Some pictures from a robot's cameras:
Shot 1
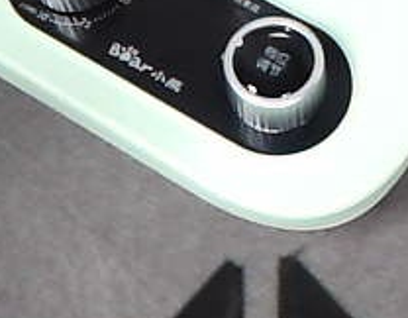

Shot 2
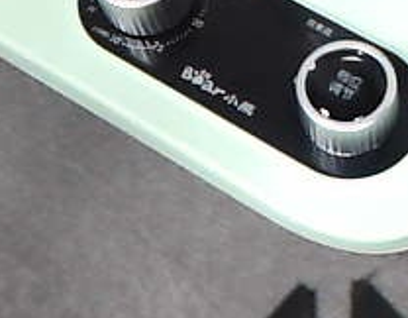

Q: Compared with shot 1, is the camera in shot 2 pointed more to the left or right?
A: Left
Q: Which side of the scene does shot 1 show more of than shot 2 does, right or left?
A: Right
